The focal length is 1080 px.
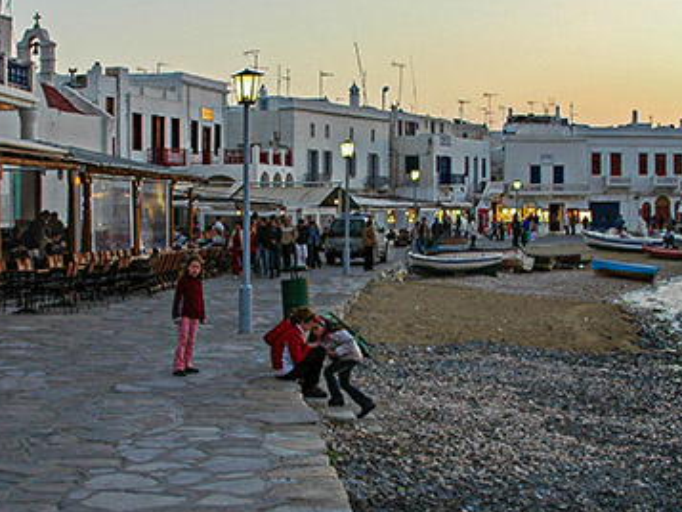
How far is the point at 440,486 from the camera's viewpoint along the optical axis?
8.52 meters

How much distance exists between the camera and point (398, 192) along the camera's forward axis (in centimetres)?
6598

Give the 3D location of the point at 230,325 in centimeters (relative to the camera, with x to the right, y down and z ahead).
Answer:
(-165, 103, 1600)

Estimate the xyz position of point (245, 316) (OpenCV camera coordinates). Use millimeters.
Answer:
(-1328, 834, 14964)

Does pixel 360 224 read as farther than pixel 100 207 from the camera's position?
Yes

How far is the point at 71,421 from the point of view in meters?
8.64

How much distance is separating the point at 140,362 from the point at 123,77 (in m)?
34.7

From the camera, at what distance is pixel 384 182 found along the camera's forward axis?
2599 inches

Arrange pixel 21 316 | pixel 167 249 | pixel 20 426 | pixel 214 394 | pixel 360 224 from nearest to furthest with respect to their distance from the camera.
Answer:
1. pixel 20 426
2. pixel 214 394
3. pixel 21 316
4. pixel 167 249
5. pixel 360 224

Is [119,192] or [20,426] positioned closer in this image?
[20,426]

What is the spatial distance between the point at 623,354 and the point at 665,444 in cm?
824

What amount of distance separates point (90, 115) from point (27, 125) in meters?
11.5

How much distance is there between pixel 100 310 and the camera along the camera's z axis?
59.8ft

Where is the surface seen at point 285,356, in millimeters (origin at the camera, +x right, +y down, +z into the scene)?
(-572, 1028, 11084)

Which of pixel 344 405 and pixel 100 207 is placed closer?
pixel 344 405

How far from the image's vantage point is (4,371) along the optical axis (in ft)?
36.5

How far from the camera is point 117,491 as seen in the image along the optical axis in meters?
6.50

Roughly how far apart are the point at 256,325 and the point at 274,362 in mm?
5004

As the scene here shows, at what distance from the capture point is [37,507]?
614cm

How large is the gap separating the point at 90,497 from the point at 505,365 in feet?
37.1

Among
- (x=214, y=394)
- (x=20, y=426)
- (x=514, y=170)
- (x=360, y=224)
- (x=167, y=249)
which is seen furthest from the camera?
(x=514, y=170)

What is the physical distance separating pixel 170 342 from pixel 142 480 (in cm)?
712

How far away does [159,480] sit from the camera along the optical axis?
22.2 feet
